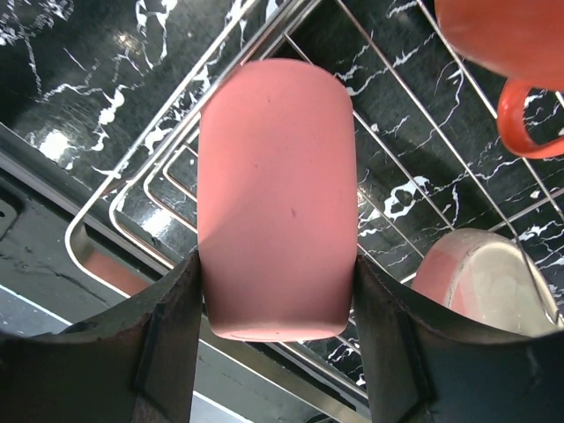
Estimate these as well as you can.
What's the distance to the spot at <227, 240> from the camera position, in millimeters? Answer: 119mm
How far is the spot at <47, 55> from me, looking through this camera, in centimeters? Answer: 22cm
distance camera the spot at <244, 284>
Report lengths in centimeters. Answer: 11cm
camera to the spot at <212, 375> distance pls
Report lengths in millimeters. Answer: 407mm
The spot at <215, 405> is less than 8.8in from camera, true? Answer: No
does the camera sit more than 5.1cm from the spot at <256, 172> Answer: Yes
